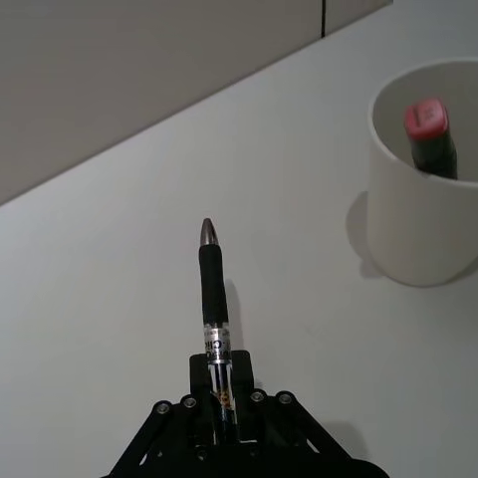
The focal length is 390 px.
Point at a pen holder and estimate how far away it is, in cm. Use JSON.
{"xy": [431, 224], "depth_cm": 18.3}
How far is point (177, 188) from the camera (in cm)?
33.6
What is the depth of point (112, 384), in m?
0.245
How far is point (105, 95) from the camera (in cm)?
35.9
